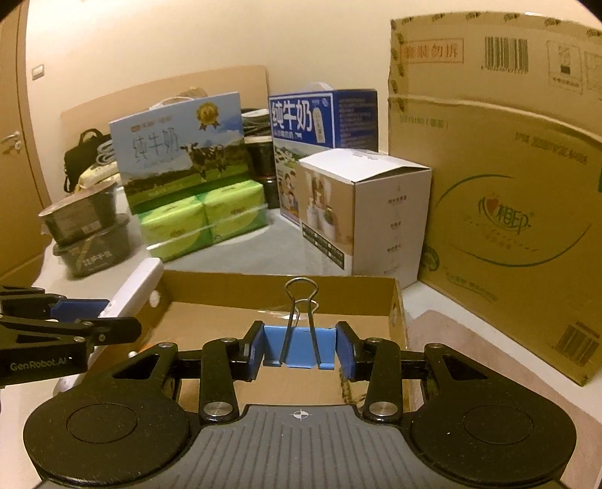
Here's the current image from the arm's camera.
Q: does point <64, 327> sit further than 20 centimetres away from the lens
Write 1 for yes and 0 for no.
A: 0
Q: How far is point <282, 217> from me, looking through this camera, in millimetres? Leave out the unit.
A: 640
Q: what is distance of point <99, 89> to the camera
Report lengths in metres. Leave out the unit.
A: 1.062
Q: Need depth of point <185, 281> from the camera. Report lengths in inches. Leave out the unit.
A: 14.9
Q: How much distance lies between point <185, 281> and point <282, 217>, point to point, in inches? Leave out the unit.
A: 12.4
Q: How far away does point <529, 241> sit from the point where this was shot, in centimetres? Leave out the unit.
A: 23.4
